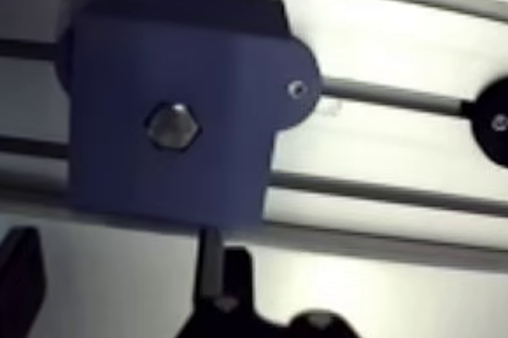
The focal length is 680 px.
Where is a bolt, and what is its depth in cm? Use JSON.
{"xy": [174, 128], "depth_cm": 23.6}
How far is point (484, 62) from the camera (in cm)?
29.3
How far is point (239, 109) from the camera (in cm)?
23.4
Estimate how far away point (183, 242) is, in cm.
33.0
